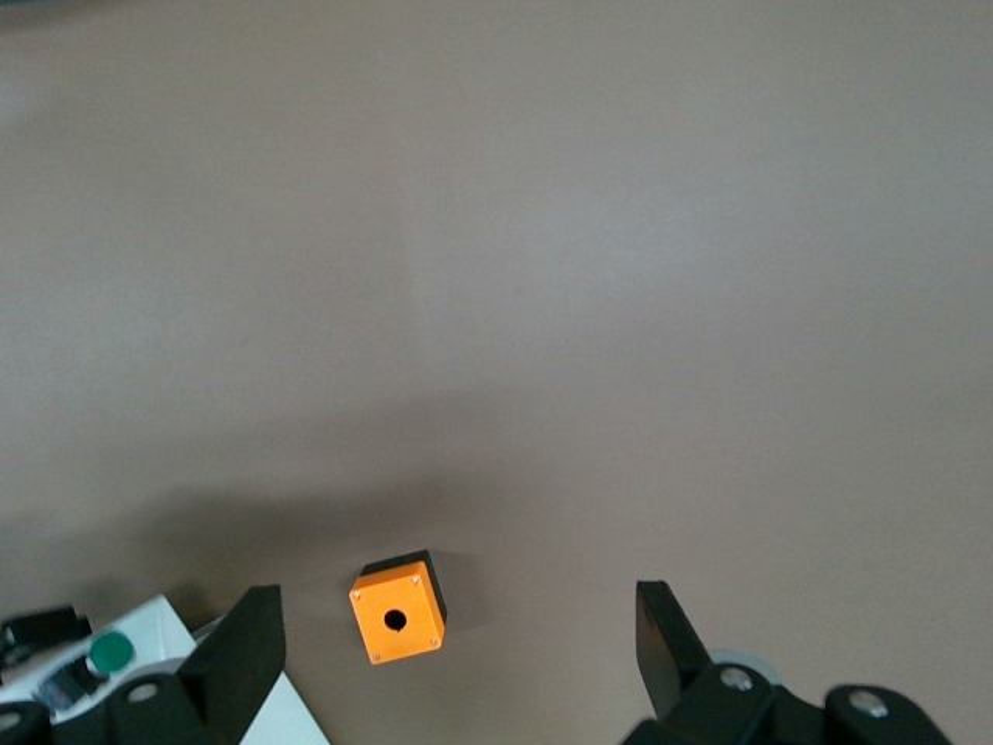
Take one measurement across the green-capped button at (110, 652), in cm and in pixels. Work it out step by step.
Actual size ≈ 3.3 cm
Edges: (102, 635), (120, 670)
Apparent size = √((120 - 102)² + (670 - 635)²) = 39 px
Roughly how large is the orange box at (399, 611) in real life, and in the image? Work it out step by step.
Actual size ≈ 9.4 cm
Edges: (386, 561), (412, 655)
Apparent size = √((412 - 386)² + (655 - 561)²) = 98 px
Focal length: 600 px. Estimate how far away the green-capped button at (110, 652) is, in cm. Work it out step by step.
Distance = focal length · actual size / apparent size = 600 · 3.3 / 39 = 50.8 cm
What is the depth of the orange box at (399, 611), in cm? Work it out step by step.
Distance = focal length · actual size / apparent size = 600 · 9.4 / 98 = 57.6 cm
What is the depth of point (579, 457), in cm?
61.7
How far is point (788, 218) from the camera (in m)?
0.58
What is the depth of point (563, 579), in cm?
63.3
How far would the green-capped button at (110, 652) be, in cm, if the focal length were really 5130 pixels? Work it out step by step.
Distance = focal length · actual size / apparent size = 5130 · 3.3 / 39 = 434.1 cm
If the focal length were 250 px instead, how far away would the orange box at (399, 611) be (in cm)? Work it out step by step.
Distance = focal length · actual size / apparent size = 250 · 9.4 / 98 = 24.0 cm
